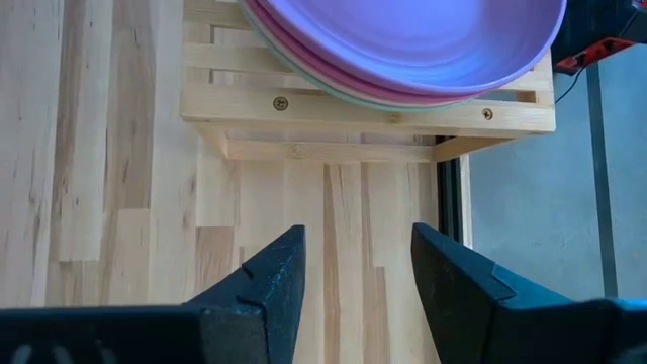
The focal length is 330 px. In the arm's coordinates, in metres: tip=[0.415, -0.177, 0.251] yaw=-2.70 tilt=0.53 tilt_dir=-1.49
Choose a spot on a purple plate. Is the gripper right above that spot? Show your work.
Purple plate: at (426, 47)
Going straight down, the gripper lands at: (291, 229)
Gap right in the image ≈ 0.048 m
Gap up in the image ≈ 0.097 m
Image right, in the arm's axes = (cos(yaw), sin(yaw)) = (cos(-2.70), sin(-2.70)) = (-0.904, -0.427)
Image up, in the arm's axes = (-sin(yaw), cos(yaw)) = (0.427, -0.904)
Move = gap right · image right + gap up · image up = 0.048 · (-0.904, -0.427) + 0.097 · (0.427, -0.904) = (-0.002, -0.108) m
New position = tip + move = (0.415, -0.177) + (-0.002, -0.108) = (0.413, -0.285) m
Distance to move = √((-0.002)² + (-0.108)²) = 0.108 m
Lined up (within 0.02 m)? 0.108 ≥ 0.02, so no
